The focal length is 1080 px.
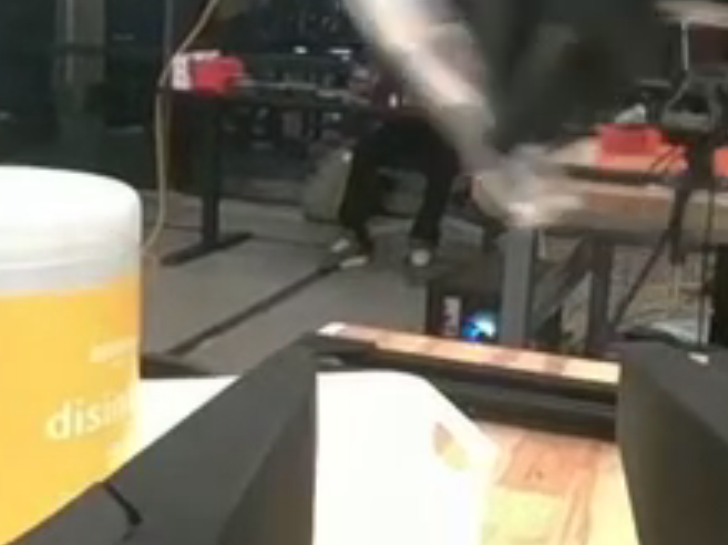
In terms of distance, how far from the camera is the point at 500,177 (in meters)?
0.426

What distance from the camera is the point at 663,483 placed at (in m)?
0.094

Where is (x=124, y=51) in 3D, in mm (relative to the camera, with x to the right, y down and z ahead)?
(-1173, -1090, 5247)

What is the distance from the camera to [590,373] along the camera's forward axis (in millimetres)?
889

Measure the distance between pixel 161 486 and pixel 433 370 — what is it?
31.94 inches

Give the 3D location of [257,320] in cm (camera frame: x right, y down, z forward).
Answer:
(-38.8, 17.1, 398.5)

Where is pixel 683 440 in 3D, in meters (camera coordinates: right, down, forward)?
(0.026, 0.014, 0.089)

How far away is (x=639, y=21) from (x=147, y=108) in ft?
16.511

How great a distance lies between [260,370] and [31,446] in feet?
0.938

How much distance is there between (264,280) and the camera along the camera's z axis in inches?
181.36

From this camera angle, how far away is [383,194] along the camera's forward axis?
476.7 centimetres

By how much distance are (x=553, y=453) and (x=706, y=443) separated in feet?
2.245

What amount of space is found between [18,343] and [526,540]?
361mm

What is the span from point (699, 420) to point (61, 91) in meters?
5.567

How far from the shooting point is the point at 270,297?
14.094ft

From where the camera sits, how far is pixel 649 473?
98mm

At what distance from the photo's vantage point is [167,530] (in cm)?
6.8

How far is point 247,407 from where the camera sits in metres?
0.090
